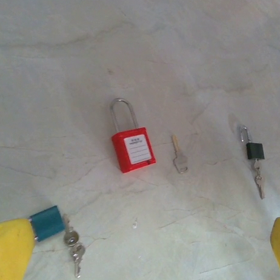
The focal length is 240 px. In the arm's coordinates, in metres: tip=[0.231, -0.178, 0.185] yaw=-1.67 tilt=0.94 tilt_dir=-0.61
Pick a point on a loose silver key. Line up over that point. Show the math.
Loose silver key: pixel (179, 160)
Spot straight below the gripper: (56, 226)
Error right in the image ≈ 0.152 m
Error up in the image ≈ 0.085 m
Image right, in the arm's axes = (cos(yaw), sin(yaw)) = (cos(-1.67), sin(-1.67)) = (-0.099, -0.995)
Image up, in the arm's axes = (-sin(yaw), cos(yaw)) = (0.995, -0.099)
Move = error right * image right + error up * image up = 0.152 * (-0.099, -0.995) + 0.085 * (0.995, -0.099) = (0.070, -0.160) m
Goal = tip + move = (0.231, -0.178) + (0.070, -0.160) = (0.301, -0.338) m
Length of the move = sqrt(0.070^2 + (-0.160)^2) = 0.175 m
Lined up before the move (within 0.02 m)? 0.175 >= 0.02, so no
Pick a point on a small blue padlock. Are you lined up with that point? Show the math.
Small blue padlock: pixel (45, 222)
Spot straight below the gripper: (56, 226)
Error right in the image ≈ -0.011 m
Error up in the image ≈ 0.005 m
Image right, in the arm's axes = (cos(yaw), sin(yaw)) = (cos(-1.67), sin(-1.67)) = (-0.099, -0.995)
Image up, in the arm's axes = (-sin(yaw), cos(yaw)) = (0.995, -0.099)
Move = error right * image right + error up * image up = -0.011 * (-0.099, -0.995) + 0.005 * (0.995, -0.099) = (0.006, 0.010) m
Goal = tip + move = (0.231, -0.178) + (0.006, 0.010) = (0.237, -0.168) m
Length of the move = sqrt(0.006^2 + 0.010^2) = 0.012 m
Lined up (within 0.02 m)? 0.012 < 0.02, so yes
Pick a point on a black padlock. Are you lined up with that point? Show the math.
Black padlock: pixel (254, 151)
Spot straight below the gripper: (56, 226)
Error right in the image ≈ 0.307 m
Error up in the image ≈ 0.117 m
Image right, in the arm's axes = (cos(yaw), sin(yaw)) = (cos(-1.67), sin(-1.67)) = (-0.099, -0.995)
Image up, in the arm's axes = (-sin(yaw), cos(yaw)) = (0.995, -0.099)
Move = error right * image right + error up * image up = 0.307 * (-0.099, -0.995) + 0.117 * (0.995, -0.099) = (0.086, -0.317) m
Goal = tip + move = (0.231, -0.178) + (0.086, -0.317) = (0.317, -0.495) m
Length of the move = sqrt(0.086^2 + (-0.317)^2) = 0.328 m
Lined up (within 0.02 m)? 0.328 >= 0.02, so no
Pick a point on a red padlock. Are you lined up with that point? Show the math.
Red padlock: pixel (132, 150)
Spot straight below the gripper: (56, 226)
Error right in the image ≈ 0.070 m
Error up in the image ≈ 0.081 m
Image right, in the arm's axes = (cos(yaw), sin(yaw)) = (cos(-1.67), sin(-1.67)) = (-0.099, -0.995)
Image up, in the arm's axes = (-sin(yaw), cos(yaw)) = (0.995, -0.099)
Move = error right * image right + error up * image up = 0.070 * (-0.099, -0.995) + 0.081 * (0.995, -0.099) = (0.074, -0.078) m
Goal = tip + move = (0.231, -0.178) + (0.074, -0.078) = (0.305, -0.256) m
Length of the move = sqrt(0.074^2 + (-0.078)^2) = 0.108 m
Lined up (within 0.02 m)? 0.108 >= 0.02, so no
